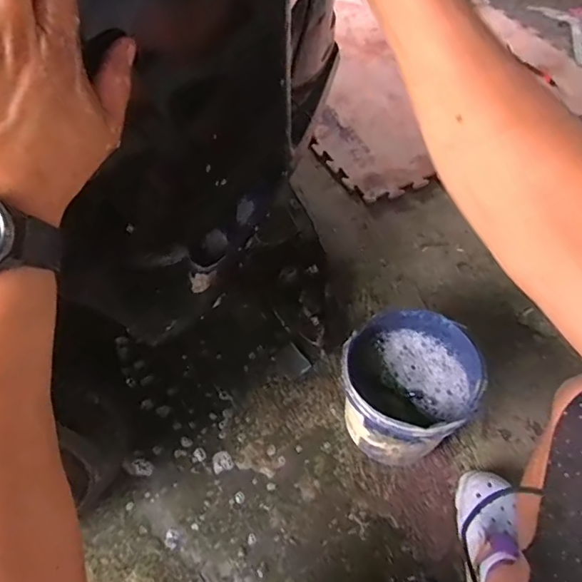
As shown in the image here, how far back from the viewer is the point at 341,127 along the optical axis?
1511mm

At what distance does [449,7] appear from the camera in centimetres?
31.3

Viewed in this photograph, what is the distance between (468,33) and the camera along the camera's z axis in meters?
0.317

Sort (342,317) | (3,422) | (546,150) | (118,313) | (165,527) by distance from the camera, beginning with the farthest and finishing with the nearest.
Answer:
(342,317) > (118,313) > (165,527) > (546,150) > (3,422)

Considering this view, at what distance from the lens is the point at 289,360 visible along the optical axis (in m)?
1.087

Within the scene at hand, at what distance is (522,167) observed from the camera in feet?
1.105

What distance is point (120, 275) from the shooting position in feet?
3.286

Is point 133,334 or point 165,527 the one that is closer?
point 165,527

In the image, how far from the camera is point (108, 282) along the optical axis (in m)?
1.001

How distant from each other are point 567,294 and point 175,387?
855 mm

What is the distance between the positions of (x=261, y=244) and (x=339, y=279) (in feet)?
0.699

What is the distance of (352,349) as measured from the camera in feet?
2.848

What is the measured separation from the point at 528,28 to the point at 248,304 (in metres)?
1.660

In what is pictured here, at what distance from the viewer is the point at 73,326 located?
1.004 meters

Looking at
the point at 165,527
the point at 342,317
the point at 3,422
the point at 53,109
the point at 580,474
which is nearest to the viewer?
the point at 3,422

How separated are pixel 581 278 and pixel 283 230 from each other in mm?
932

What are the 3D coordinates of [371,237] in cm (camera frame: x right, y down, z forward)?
(21.1, -13.8, 131.7)

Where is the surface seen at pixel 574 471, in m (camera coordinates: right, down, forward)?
(0.273, 0.174, 0.487)

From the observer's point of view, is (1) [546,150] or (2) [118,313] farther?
(2) [118,313]

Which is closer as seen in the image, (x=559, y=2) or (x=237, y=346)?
(x=237, y=346)

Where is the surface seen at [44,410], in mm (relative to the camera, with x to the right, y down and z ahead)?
(-130, 63, 266)

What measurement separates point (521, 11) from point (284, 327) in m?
1.799

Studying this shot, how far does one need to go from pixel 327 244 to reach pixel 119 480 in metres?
0.707
